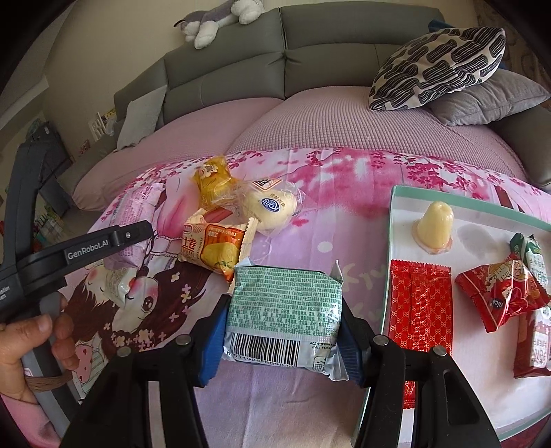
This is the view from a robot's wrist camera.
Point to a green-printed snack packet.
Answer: (285, 306)
